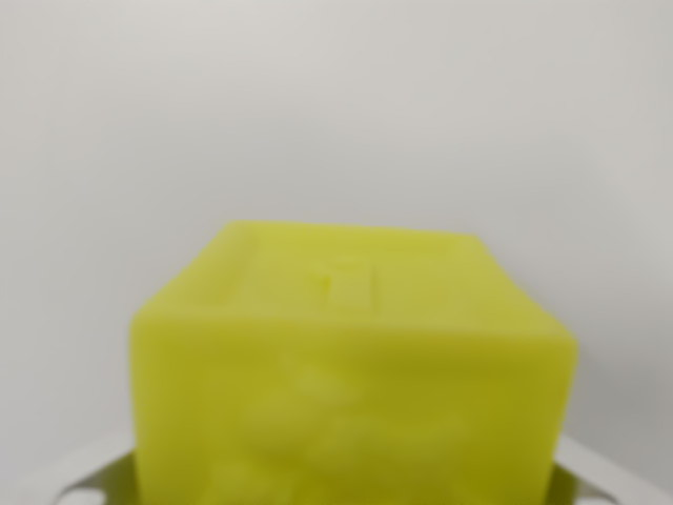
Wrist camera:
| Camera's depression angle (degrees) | 74 degrees |
